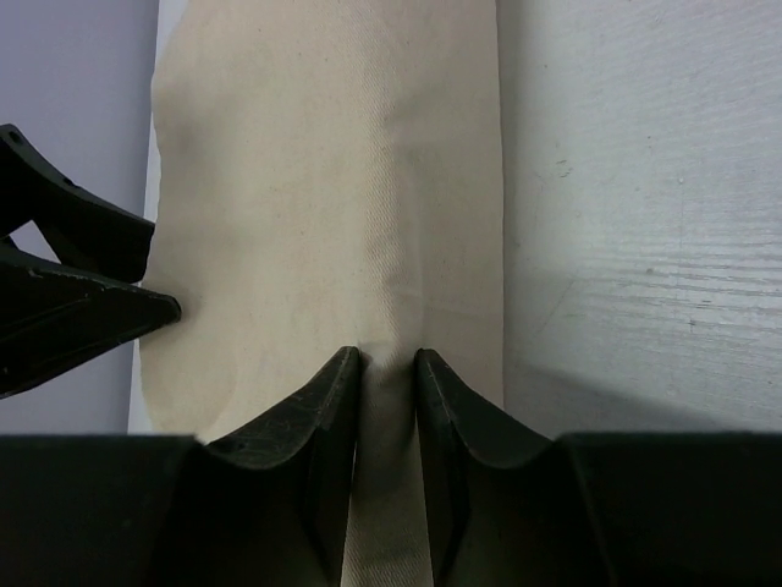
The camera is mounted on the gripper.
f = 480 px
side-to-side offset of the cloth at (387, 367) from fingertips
Roughly 3 mm to the right for the cloth at (387, 367).
